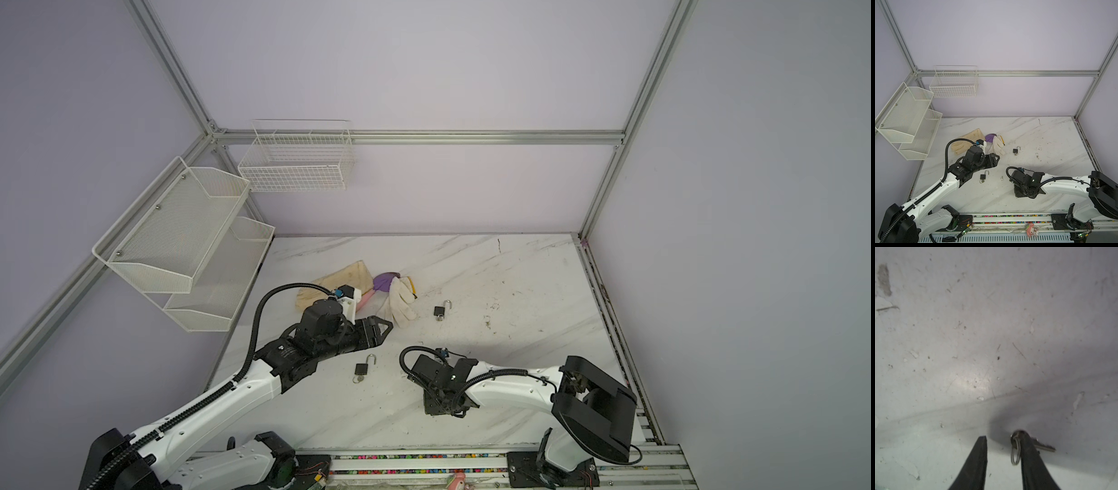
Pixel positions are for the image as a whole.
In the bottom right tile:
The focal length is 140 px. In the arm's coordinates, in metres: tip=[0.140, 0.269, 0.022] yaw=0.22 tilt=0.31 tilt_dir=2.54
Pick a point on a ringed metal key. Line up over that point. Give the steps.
Ringed metal key: at (1043, 445)
Spot straight below the gripper: (1003, 433)
Offset right in the image ≈ 0.029 m
Offset up in the image ≈ -0.006 m
Image right, in the arm's axes = (cos(yaw), sin(yaw)) = (cos(0.22), sin(0.22)) = (0.976, 0.218)
Image up, in the arm's axes = (-sin(yaw), cos(yaw)) = (-0.218, 0.976)
Move = offset right × image right + offset up × image up = 0.029 × (0.976, 0.218) + (-0.006) × (-0.218, 0.976) = (0.030, 0.000) m
New position = tip + move = (0.140, 0.269) + (0.030, 0.000) = (0.170, 0.269) m
Distance to move = √(0.030² + 0.000²) = 0.030 m
Lined up to begin with (within 0.02 m)? 0.030 ≥ 0.02, so no
